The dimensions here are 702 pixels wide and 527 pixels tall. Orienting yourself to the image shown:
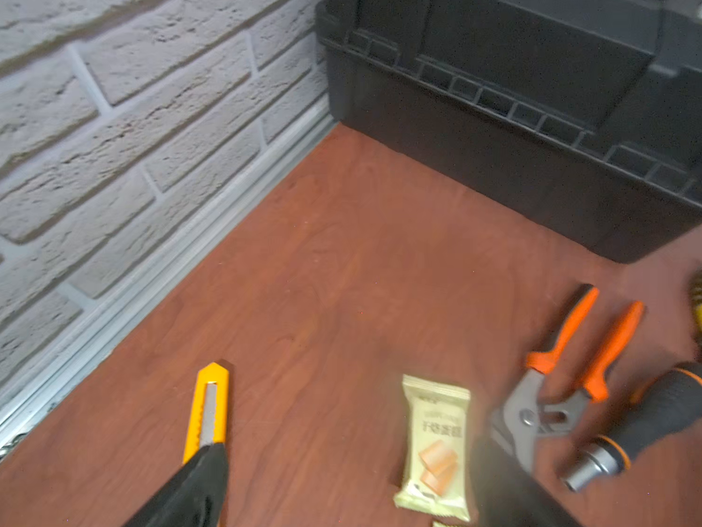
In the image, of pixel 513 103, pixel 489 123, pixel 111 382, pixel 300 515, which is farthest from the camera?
pixel 489 123

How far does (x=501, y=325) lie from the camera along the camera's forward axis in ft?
0.962

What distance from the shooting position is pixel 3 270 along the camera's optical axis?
233mm

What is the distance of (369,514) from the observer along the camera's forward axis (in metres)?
0.219

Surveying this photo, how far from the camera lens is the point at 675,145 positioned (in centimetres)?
23.7

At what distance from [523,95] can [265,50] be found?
268 millimetres

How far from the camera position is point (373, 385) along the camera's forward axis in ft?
0.856

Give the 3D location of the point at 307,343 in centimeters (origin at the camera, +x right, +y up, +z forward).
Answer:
(-3.8, -6.6, 27.5)

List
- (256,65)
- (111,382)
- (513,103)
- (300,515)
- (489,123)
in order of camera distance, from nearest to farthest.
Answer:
(300,515), (111,382), (513,103), (489,123), (256,65)

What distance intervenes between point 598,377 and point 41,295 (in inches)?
18.44

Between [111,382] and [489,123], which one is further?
[489,123]

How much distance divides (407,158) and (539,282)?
20.2 cm

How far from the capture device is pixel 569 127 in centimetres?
26.5

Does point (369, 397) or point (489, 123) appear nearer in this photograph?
point (369, 397)

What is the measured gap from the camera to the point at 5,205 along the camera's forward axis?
217mm

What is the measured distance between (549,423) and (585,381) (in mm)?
46

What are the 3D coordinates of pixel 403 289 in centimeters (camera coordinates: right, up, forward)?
(5.1, -2.4, 30.6)

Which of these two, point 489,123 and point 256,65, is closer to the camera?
point 489,123

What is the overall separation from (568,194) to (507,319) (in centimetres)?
13.1

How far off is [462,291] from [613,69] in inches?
7.63

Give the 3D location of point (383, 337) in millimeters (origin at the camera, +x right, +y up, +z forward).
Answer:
(29, -63, 281)

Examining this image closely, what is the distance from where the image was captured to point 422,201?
36.4 cm

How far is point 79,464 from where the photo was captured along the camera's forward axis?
225 mm
